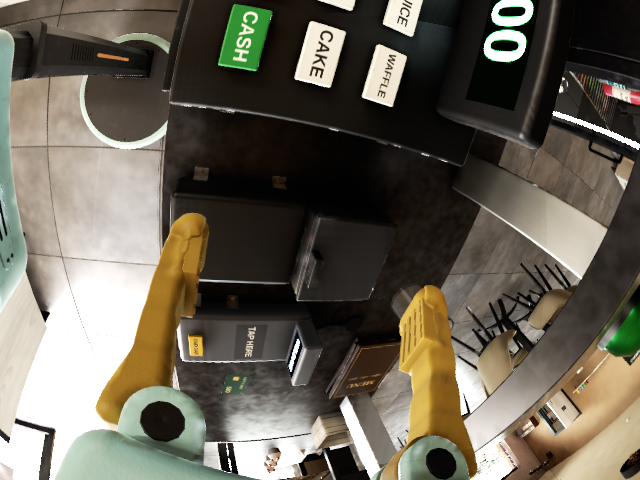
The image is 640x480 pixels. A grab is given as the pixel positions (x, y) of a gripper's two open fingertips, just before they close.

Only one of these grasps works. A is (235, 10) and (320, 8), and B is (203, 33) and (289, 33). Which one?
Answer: B

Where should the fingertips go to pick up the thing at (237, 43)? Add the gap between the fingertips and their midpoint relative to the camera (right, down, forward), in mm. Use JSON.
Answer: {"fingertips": [[211, 33], [277, 44]], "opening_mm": 52, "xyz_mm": [-56, -151, 175]}

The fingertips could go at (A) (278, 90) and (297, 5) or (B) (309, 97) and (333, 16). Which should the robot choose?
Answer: B

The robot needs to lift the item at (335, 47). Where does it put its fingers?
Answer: [[286, 46], [347, 63]]

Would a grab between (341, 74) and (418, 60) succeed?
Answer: No

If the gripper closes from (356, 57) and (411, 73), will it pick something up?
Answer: Yes

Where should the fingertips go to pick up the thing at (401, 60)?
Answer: [[355, 65], [406, 85]]

